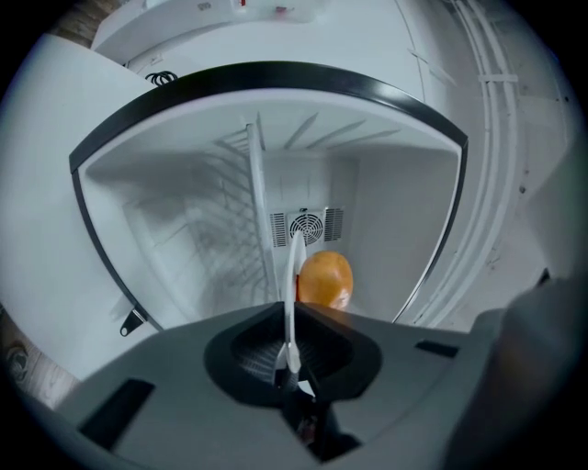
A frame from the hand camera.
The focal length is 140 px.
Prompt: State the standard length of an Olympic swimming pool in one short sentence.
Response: An Olympic swimming pool is 50 metres long.

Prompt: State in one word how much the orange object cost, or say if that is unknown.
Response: Unknown

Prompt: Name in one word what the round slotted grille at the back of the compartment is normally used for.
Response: Ventilation

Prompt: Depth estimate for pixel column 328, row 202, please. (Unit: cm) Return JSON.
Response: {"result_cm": 31.7}

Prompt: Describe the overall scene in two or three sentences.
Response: The camera looks down into an open, white-lined compartment with a dark rim, and a round vent is visible on its far wall. A rounded orange object sits inside, near the gripper at the bottom of the view. Around the compartment are pale surfaces, with white pipes or cables running along the right side.

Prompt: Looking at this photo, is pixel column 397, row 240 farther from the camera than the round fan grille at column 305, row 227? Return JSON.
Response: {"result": false}

